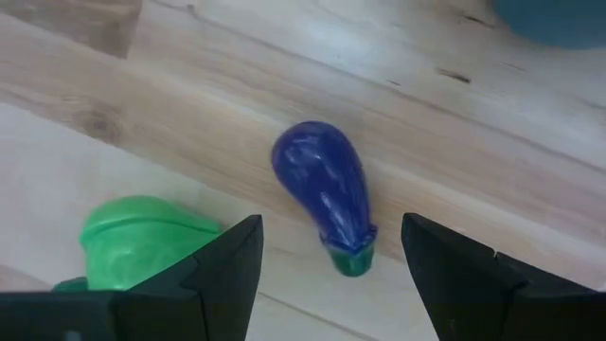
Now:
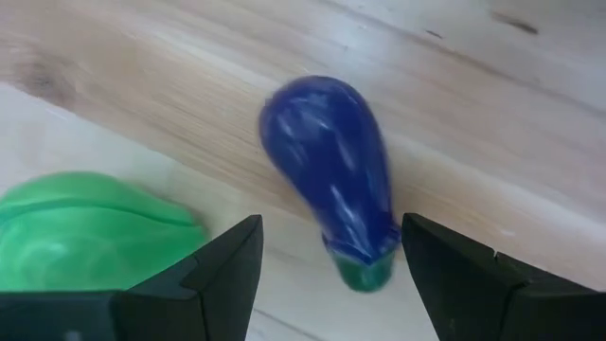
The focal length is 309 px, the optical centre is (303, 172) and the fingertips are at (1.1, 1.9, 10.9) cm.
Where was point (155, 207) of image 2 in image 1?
[195, 220]
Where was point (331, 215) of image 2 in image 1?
[326, 220]
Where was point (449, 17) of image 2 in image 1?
[404, 71]
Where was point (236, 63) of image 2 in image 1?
[247, 108]
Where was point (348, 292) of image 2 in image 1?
[339, 277]
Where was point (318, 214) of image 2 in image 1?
[316, 220]
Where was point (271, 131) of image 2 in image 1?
[279, 160]
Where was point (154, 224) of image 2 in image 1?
[196, 233]
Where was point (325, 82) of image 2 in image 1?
[317, 126]
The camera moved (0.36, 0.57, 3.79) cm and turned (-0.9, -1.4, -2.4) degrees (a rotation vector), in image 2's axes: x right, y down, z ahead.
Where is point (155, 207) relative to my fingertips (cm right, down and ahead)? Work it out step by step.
Match in image 1: (195, 220)
Lens distortion: small
Corrected for the turn = (195, 220) rotated by (0.9, 1.4, 2.4) degrees = (202, 210)
Parallax in x = 202 - 155 = 47 px
Pixels from centre = 202 - 303 = -101 px
Depth = (focal length * move right - pixels from centre * move ahead) / parallax = (309 * 0.36 - (-101) * 3.79) / 47 = (111.24 - (-382.79)) / 47 = 494.03 / 47 = 10.5 cm
Right of the camera = (x - centre x) * depth / focal length = (155 - 303) * 10.5 / 309 = -5.0 cm
Down from the camera = (y - centre y) * depth / focal length = (207 - 172) * 10.5 / 309 = 1.2 cm
From the fingertips = (right, down, depth) - fingertips = (-5.0, 1.2, 10.5) - (1.1, 1.9, 10.9) = (-6.1, -0.7, -0.4) cm
Between the fingers? no
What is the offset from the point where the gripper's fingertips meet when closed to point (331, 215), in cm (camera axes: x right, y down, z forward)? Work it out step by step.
Match in image 1: (326, 220)
Lens distortion: small
Corrected for the turn = (326, 220) rotated by (0.9, 1.4, 2.4) degrees = (332, 216)
Parallax in x = 332 - 331 = 1 px, too small to triangulate
Depth by eye ~ 9.1 cm
Right of the camera = (x - centre x) * depth / focal length = (331 - 303) * 9.1 / 309 = 0.8 cm
Down from the camera = (y - centre y) * depth / focal length = (215 - 172) * 9.1 / 309 = 1.3 cm
From the fingertips = (right, down, depth) - fingertips = (0.8, 1.3, 9.1) - (1.1, 1.9, 10.9) = (-0.3, -0.6, -1.8) cm
Between the fingers? maybe
